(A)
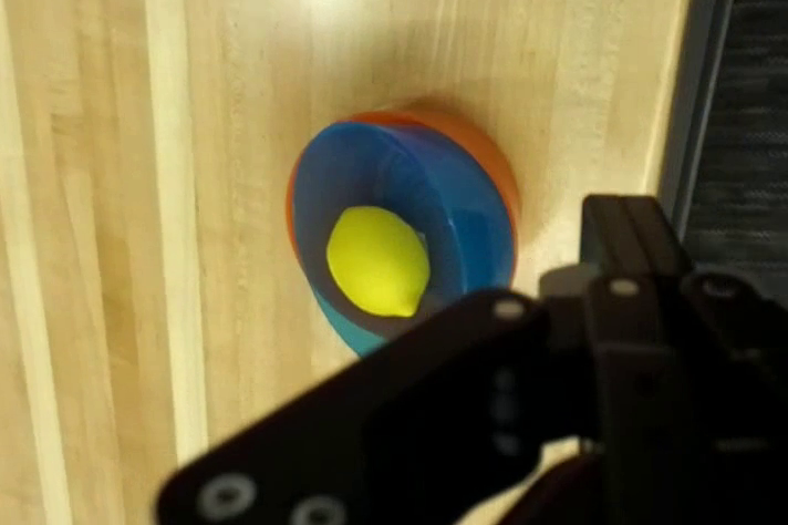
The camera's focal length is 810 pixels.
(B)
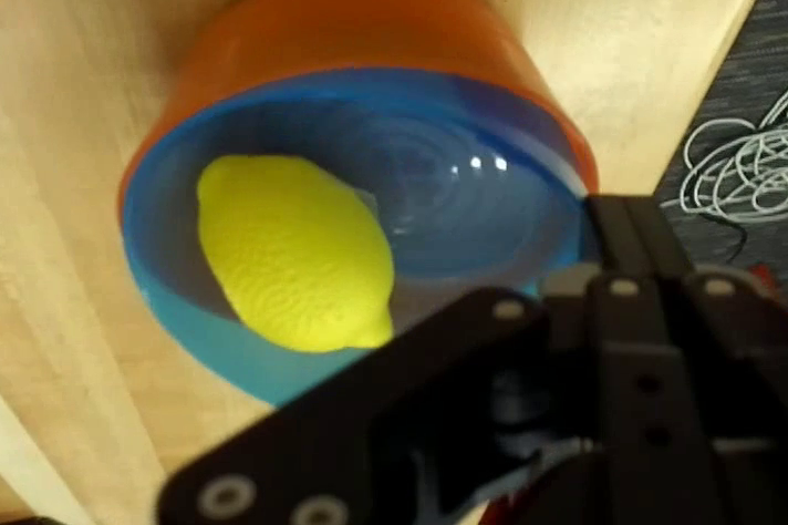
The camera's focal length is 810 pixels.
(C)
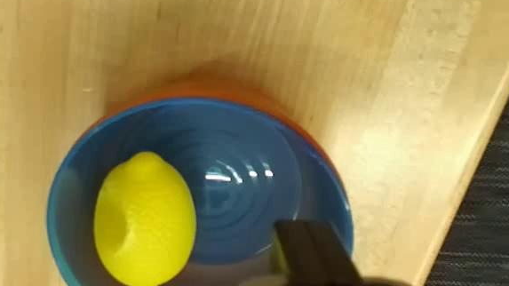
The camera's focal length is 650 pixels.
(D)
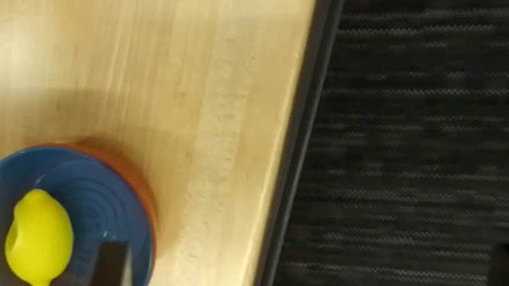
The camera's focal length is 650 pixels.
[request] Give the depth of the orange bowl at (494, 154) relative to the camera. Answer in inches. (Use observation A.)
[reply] The orange bowl at (494, 154) sits about 15.2 inches away.
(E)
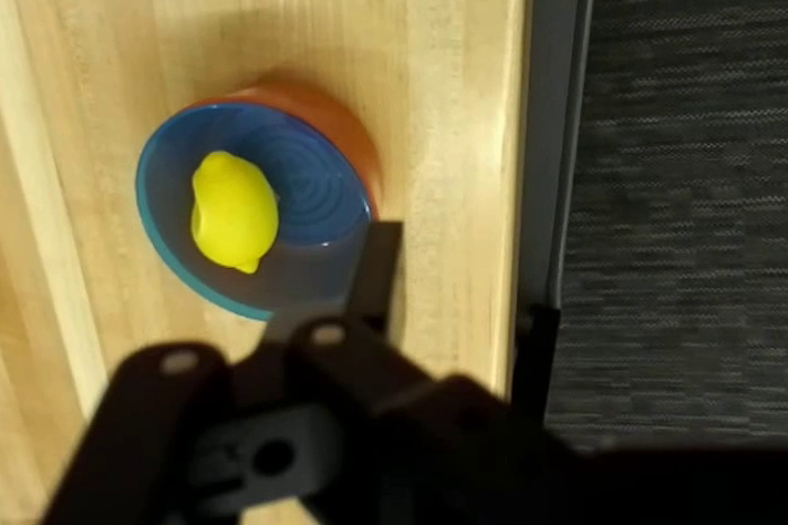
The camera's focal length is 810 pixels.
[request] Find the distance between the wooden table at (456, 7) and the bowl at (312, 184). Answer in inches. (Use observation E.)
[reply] Best guess: 4.3 inches.
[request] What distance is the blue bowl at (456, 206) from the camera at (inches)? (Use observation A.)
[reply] Estimated at 13.0 inches.
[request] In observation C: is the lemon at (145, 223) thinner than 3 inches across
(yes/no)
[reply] yes
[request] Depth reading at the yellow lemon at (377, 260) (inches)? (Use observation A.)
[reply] Approximately 15.0 inches.
